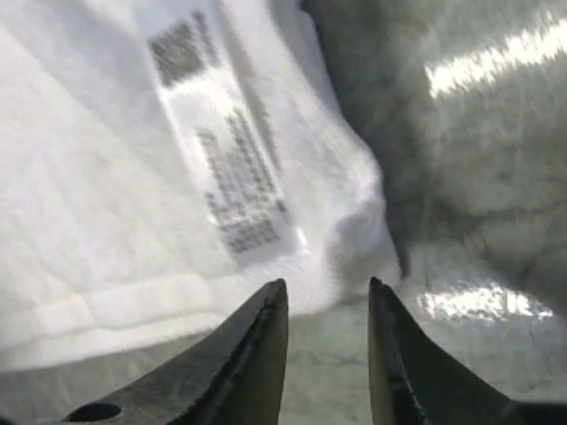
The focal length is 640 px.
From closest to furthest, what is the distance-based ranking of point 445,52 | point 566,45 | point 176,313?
1. point 566,45
2. point 445,52
3. point 176,313

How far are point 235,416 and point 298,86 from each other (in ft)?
0.34

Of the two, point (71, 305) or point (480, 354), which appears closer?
point (480, 354)

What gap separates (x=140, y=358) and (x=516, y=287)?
0.19 metres

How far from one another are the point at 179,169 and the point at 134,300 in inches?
2.91

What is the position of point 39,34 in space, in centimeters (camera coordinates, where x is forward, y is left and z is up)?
(22.1, 8.1, 6.0)

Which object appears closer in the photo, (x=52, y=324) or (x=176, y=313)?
(x=176, y=313)

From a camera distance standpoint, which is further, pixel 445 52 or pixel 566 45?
pixel 445 52

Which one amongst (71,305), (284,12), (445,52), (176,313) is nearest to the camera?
(445,52)

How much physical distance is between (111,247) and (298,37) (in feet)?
0.42

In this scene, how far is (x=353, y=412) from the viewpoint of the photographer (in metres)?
0.20

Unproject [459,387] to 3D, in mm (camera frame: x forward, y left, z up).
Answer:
(84, -24, -24)

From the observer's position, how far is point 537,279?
0.14m

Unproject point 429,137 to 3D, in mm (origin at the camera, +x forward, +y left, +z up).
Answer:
(158, -37, 19)

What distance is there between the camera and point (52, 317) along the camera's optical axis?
32.6cm

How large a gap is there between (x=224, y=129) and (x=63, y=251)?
0.14 m

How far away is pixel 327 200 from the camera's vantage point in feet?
0.58

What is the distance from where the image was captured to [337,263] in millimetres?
175

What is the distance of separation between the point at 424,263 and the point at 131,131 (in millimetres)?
105

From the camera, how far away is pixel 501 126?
143mm

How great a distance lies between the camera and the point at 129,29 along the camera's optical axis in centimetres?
20.4

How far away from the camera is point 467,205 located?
0.15 metres

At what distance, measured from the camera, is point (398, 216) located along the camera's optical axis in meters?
0.17
